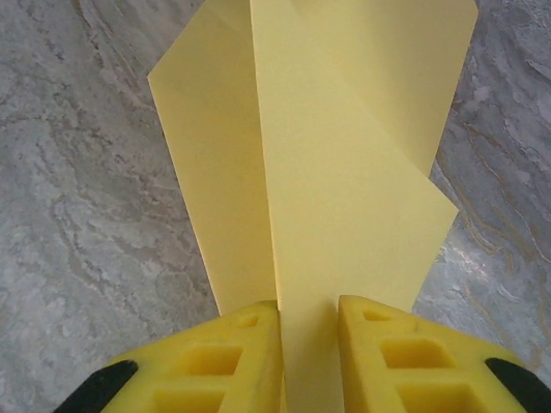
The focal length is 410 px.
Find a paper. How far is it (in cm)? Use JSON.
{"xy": [302, 91], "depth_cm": 9.3}
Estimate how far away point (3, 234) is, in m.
0.104
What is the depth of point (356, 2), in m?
0.111
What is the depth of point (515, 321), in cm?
13.1
